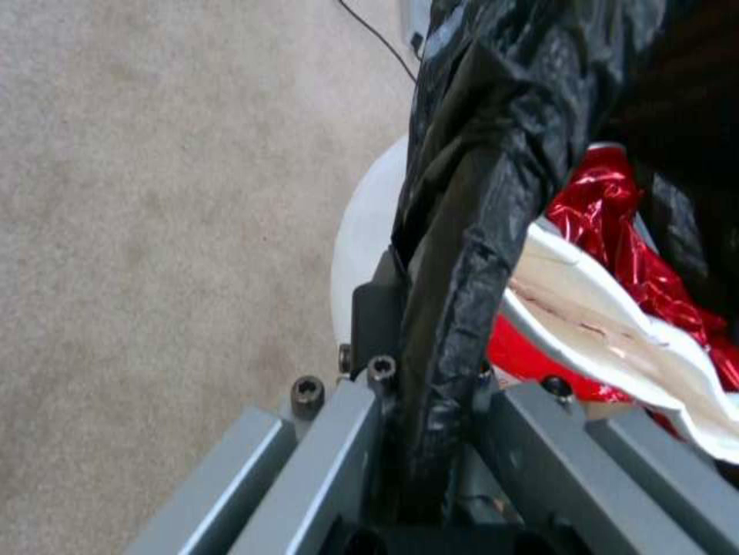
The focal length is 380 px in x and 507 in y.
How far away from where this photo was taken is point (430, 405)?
78 mm

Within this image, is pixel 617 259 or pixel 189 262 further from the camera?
pixel 189 262

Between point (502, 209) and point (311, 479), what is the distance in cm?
5.4

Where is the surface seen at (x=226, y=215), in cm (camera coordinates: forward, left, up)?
(58.2, 22.2, 7.2)

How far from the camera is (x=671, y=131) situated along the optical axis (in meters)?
0.172

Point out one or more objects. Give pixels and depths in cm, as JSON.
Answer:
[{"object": "black liner bag", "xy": [463, 254], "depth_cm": 7.4}]

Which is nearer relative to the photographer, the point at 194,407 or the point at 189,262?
the point at 194,407

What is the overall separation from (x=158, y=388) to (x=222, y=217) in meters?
0.216

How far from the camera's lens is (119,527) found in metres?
0.374

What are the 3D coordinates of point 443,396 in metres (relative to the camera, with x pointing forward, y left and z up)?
(0.077, -0.015, -0.019)

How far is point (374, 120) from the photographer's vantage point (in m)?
0.888

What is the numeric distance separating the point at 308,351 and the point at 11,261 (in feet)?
1.175

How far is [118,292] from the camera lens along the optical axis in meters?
0.462

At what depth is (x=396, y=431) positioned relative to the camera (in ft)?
0.284

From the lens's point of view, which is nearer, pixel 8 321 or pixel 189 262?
pixel 8 321

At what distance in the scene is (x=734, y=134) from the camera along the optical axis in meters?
0.154

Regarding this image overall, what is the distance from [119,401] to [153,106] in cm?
36.2

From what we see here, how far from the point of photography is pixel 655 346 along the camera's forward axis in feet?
0.358
